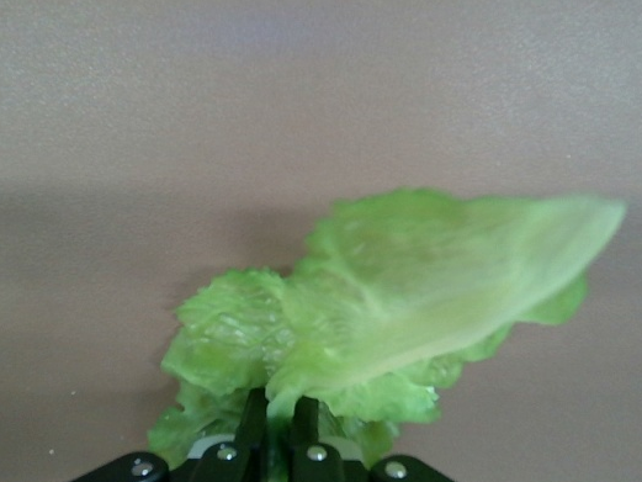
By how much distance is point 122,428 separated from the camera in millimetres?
159

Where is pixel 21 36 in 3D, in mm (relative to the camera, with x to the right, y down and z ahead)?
(-85, -58, 135)

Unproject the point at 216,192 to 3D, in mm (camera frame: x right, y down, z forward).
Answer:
(-32, -15, 145)

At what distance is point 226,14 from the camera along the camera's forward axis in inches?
5.35

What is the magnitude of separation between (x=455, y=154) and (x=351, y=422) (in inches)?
3.44

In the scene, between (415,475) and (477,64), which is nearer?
(415,475)

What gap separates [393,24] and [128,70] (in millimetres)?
78

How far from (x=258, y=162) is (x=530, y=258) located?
0.088 metres

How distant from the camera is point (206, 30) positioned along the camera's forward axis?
136 millimetres

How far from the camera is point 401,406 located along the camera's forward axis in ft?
0.473

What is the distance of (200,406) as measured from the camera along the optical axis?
0.146 m

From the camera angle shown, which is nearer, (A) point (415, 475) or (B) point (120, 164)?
(A) point (415, 475)

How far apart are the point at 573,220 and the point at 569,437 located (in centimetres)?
7.8

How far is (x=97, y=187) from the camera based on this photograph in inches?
5.65

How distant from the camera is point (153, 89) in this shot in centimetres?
13.9

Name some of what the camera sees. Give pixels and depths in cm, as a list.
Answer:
- leaf (413, 295): 14.1 cm

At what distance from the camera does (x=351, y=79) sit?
14.1cm
